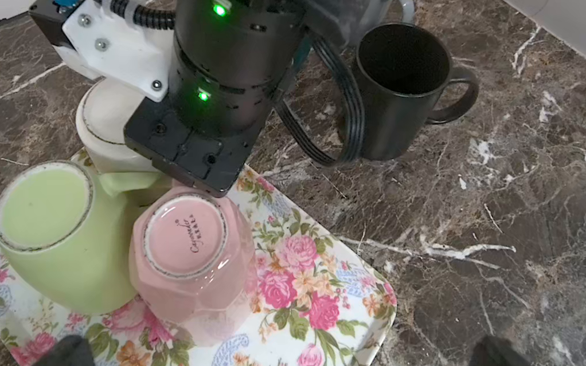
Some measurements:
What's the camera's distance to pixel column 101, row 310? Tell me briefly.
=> From where the picture was taken, pixel column 101, row 310 is about 29.0 cm away.
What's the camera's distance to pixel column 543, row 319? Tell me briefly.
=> From where the picture was taken, pixel column 543, row 319 is about 33.5 cm away.
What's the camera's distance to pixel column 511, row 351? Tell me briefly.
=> From where the picture was taken, pixel column 511, row 351 is about 9.1 cm away.
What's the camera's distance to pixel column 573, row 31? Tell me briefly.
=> From where the picture was taken, pixel column 573, row 31 is about 52.5 cm away.
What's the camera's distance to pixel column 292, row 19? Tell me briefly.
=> From where the picture was taken, pixel column 292, row 19 is about 13.3 cm away.
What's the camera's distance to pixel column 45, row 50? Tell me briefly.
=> From where the picture was taken, pixel column 45, row 50 is about 41.3 cm away.
